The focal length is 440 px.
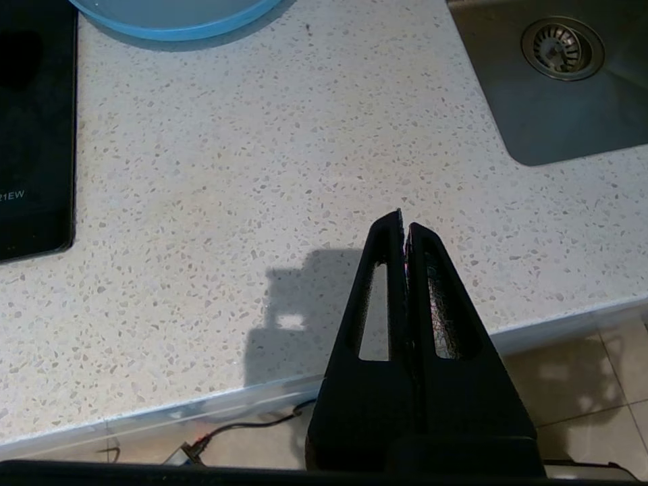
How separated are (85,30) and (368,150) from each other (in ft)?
0.787

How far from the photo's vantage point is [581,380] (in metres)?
0.935

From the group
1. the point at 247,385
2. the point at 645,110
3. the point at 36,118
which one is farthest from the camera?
the point at 645,110

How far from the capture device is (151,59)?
0.336m

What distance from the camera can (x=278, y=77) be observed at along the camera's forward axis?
0.324 meters

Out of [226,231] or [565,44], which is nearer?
[226,231]

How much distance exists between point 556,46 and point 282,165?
0.508 m

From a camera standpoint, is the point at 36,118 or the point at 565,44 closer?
the point at 36,118

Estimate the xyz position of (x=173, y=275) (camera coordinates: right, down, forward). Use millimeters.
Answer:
(-90, 20, 272)

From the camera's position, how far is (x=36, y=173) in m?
0.302

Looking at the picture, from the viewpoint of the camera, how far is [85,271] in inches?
10.89

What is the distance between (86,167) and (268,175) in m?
0.123

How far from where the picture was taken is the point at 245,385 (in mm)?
244

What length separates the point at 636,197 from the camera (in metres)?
0.269

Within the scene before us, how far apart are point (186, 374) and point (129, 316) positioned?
0.050 m

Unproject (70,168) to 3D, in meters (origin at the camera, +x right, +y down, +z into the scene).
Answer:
(-0.167, -0.049, 0.302)

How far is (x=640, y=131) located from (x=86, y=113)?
0.615m

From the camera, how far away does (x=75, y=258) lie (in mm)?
280

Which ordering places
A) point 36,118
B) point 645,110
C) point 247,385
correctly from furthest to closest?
point 645,110, point 36,118, point 247,385

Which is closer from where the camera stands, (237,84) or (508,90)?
(237,84)

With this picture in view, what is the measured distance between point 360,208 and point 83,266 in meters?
0.173

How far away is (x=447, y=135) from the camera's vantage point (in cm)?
29.7

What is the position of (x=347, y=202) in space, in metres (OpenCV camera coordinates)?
(0.016, -0.026, 0.283)
